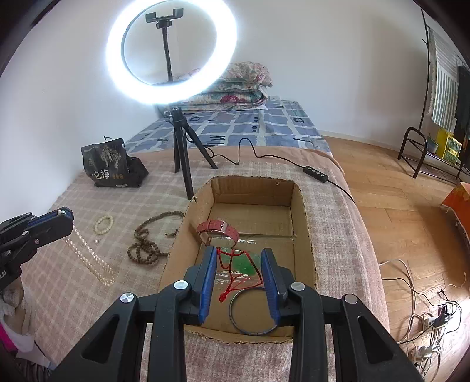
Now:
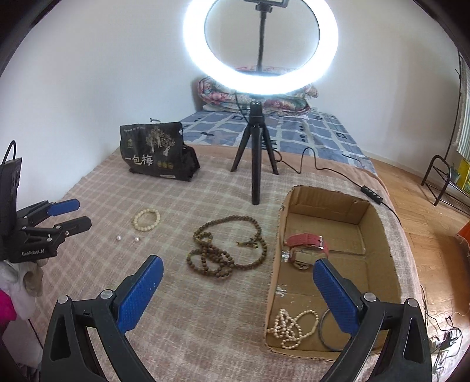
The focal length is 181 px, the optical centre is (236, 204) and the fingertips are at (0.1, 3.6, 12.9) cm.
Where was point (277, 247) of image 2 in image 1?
[181, 234]
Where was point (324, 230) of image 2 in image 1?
[247, 215]
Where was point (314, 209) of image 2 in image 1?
[238, 196]
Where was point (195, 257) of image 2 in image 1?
[133, 249]
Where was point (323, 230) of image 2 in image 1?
[246, 215]
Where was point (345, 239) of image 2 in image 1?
[271, 222]
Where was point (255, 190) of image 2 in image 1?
[187, 187]
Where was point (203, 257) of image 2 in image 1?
[137, 249]
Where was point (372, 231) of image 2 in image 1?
[297, 211]
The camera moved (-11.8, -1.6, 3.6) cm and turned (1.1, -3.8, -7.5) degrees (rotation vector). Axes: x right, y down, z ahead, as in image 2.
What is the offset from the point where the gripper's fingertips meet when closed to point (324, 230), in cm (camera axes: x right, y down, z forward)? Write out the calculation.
Same point in image 1: (247, 215)
Lens distortion: too large to triangulate
Depth ≈ 29.7 cm
Right of the camera ≈ 15.9 cm
Down from the camera ≈ 4.7 cm
From the fingertips = (right, down, depth) - fingertips = (15.9, 4.7, 29.7) - (0.1, 3.6, 12.9) = (15.8, 1.1, 16.8) cm
Between the fingers? no
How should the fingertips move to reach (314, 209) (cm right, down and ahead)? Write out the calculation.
Same point in image 1: (238, 196)
Lens distortion: too large to triangulate
Depth ≈ 31.7 cm
Right of the camera ≈ 14.6 cm
Down from the camera ≈ 0.9 cm
From the fingertips = (right, down, depth) - fingertips = (14.6, 0.9, 31.7) - (0.1, 3.6, 12.9) = (14.5, -2.7, 18.8) cm
Between the fingers? no
